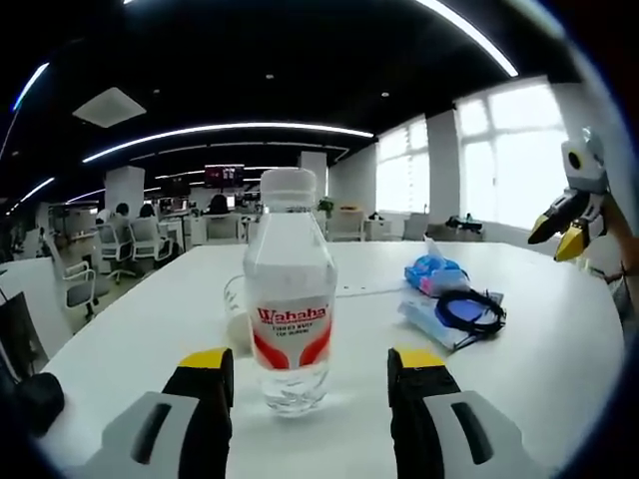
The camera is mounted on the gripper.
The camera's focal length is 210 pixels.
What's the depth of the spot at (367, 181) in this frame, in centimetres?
500.4
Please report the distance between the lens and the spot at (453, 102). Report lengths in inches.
81.9
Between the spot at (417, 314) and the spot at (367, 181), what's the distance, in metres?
5.242
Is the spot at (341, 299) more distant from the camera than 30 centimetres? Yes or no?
yes
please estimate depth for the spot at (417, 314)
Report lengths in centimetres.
26.1
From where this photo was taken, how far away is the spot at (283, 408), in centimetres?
12.7
